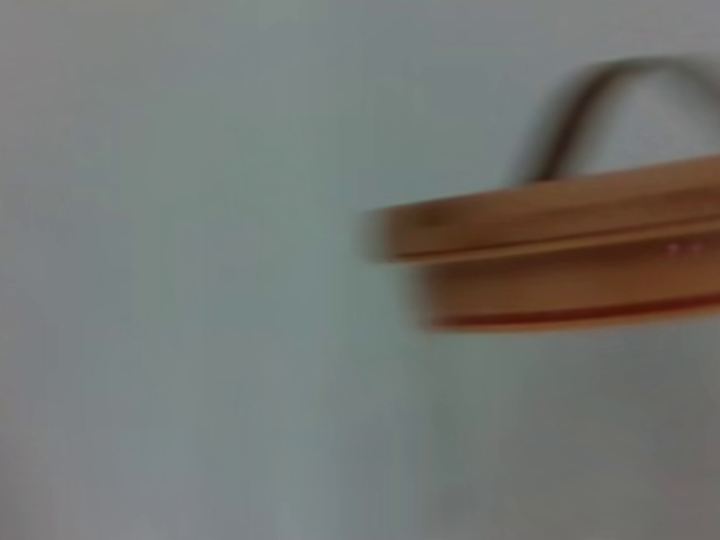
Operator: distance camera point <582, 526>
[cm] A rough figure will do. Just the number.
Robot: 48
Operator: Need to know the nearer one: point <662, 415> or point <365, 339>.
Robot: point <662, 415>
Operator: Point <331, 18> — depth in cm? A rough figure will do. Just the number.
Robot: 54
Operator: Distance of point <333, 46> from the lens in cm? A rough figure will do. Just the number.
Robot: 55
